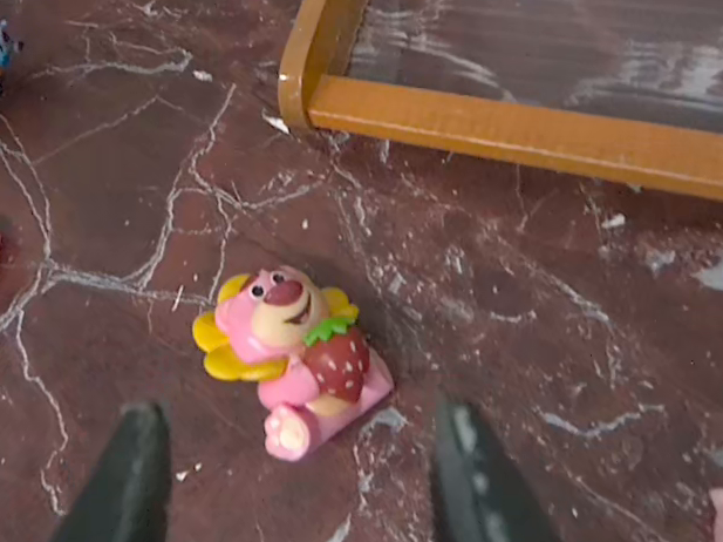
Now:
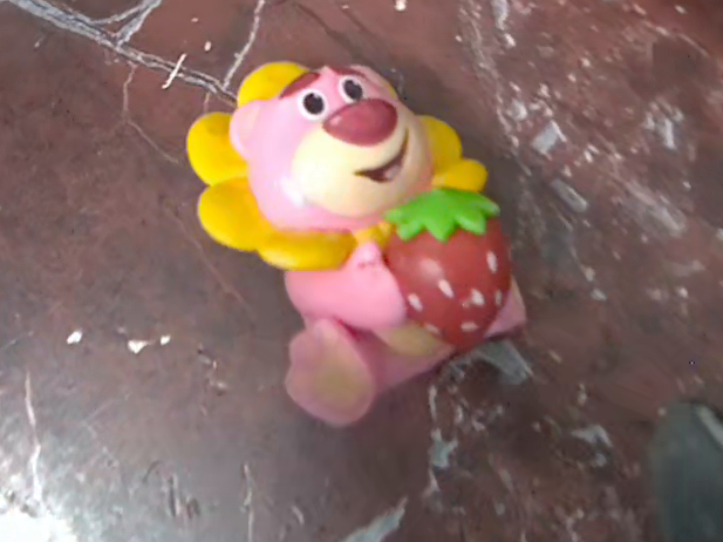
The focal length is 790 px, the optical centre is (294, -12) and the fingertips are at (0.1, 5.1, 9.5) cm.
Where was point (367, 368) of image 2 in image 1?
[307, 429]
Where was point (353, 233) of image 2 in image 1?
[288, 355]
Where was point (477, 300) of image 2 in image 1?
[349, 368]
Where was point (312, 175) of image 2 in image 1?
[261, 329]
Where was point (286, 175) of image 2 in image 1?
[249, 334]
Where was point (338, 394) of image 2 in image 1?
[294, 446]
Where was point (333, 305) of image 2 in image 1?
[282, 396]
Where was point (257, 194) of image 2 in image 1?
[235, 349]
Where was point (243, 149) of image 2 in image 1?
[224, 328]
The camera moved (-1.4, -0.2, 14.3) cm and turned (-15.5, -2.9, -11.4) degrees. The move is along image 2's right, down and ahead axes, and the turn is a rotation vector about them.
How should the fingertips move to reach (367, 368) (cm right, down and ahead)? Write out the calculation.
Match in image 1: (307, 429)
Lens distortion: small, but non-square pixels can throw off triangulation
Estimated depth ≈ 13.1 cm
Right of the camera ≈ 1.2 cm
Down from the camera ≈ 5.9 cm
From the fingertips = (right, down, depth) - fingertips = (1.2, 5.9, 13.1) - (0.1, 5.1, 9.5) = (1.1, 0.8, 3.6) cm
Would closing now pinch that exact spot? no
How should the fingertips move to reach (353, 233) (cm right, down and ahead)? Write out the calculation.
Match in image 1: (288, 355)
Lens distortion: small, but non-square pixels can throw off triangulation
Estimated depth ≈ 14.2 cm
Right of the camera ≈ 1.1 cm
Down from the camera ≈ 4.1 cm
From the fingertips = (right, down, depth) - fingertips = (1.1, 4.1, 14.2) - (0.1, 5.1, 9.5) = (1.0, -1.0, 4.7) cm
Would closing now pinch that exact spot? no
